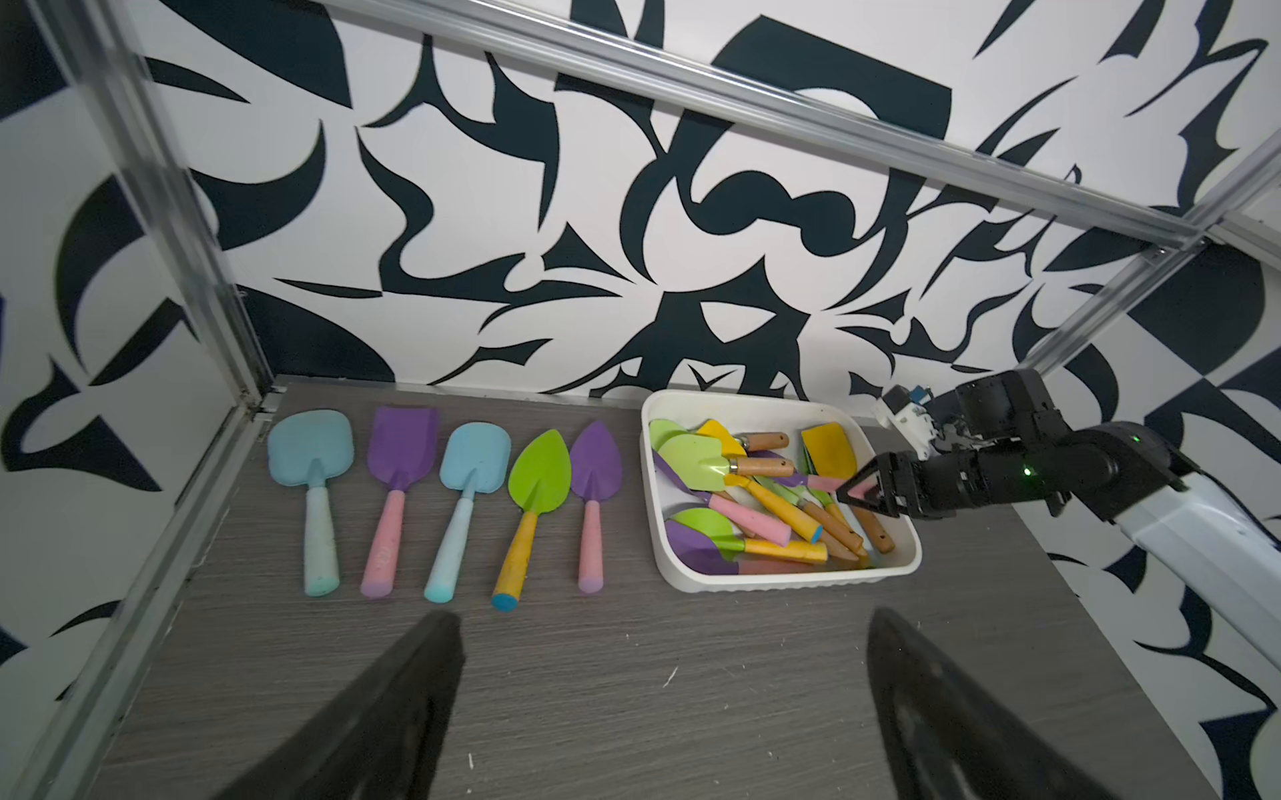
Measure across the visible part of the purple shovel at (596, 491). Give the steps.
Actual size ≈ 21.1 cm
Edges: (594, 422), (601, 588)
Size in pixels = √((601 - 594)² + (588 - 422)²) = 166 px
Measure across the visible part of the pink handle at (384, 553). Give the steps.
Actual size ≈ 10.3 cm
Edges: (373, 598), (401, 490)
Size in pixels = √((401 - 373)² + (598 - 490)²) = 112 px
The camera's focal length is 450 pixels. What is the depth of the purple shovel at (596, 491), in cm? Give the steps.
Depth = focal length · actual size / size in pixels = 450 · 21.1 / 166 = 57.2 cm
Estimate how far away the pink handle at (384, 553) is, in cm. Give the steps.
Depth = focal length · actual size / size in pixels = 450 · 10.3 / 112 = 41.4 cm
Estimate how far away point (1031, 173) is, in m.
0.528
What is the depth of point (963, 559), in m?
0.674
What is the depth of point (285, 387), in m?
0.559
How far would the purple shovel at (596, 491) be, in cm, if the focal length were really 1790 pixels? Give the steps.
Depth = focal length · actual size / size in pixels = 1790 · 21.1 / 166 = 227.5 cm
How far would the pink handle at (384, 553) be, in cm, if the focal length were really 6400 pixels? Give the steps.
Depth = focal length · actual size / size in pixels = 6400 · 10.3 / 112 = 588.6 cm
